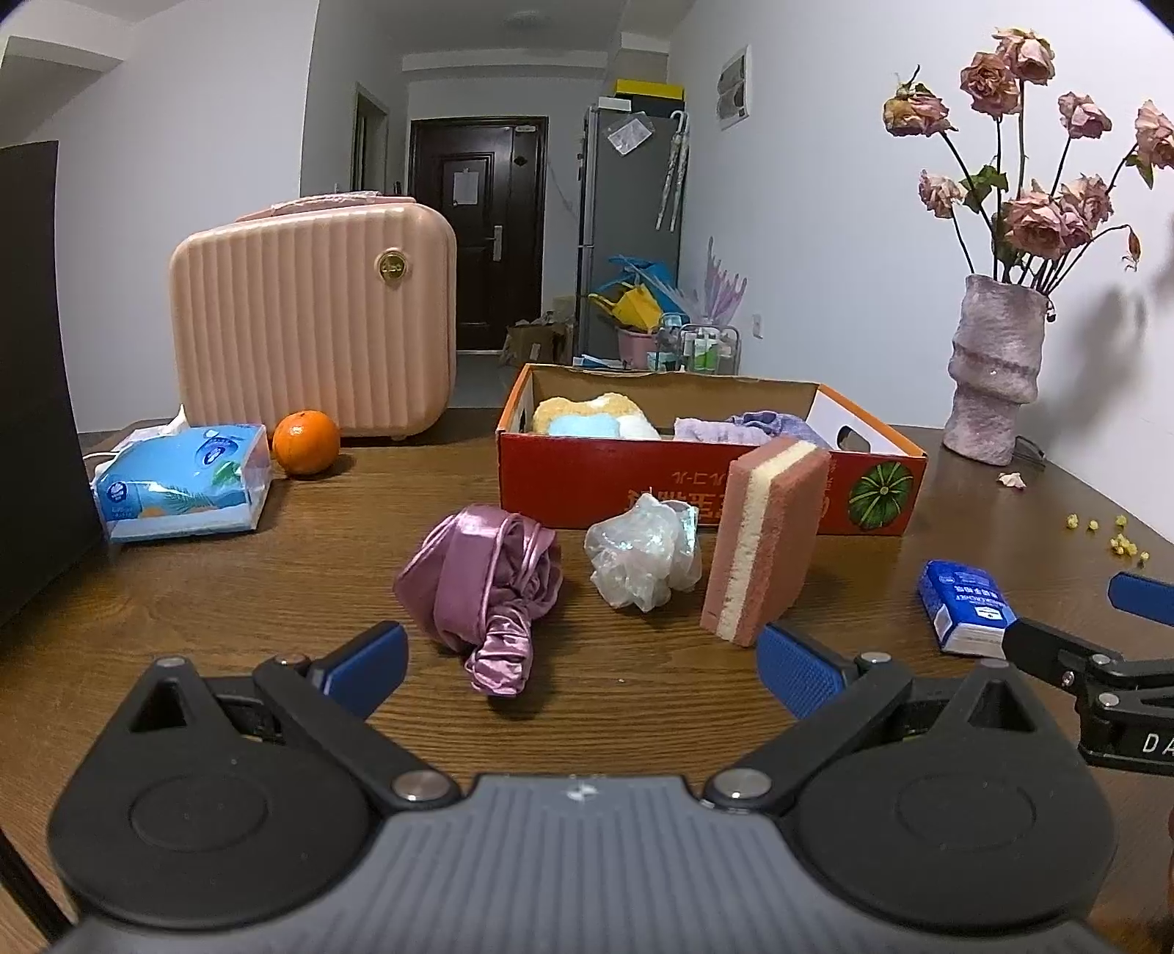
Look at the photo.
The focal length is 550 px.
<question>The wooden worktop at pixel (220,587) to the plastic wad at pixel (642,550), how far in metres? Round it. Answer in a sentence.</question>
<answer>I'd say 0.27 m.</answer>
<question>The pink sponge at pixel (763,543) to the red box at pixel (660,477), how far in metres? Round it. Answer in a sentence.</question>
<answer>I'd say 0.13 m.</answer>
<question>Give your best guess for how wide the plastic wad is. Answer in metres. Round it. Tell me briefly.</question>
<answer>About 0.07 m.</answer>
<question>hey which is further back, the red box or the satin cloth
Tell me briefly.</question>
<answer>The red box, by depth.</answer>
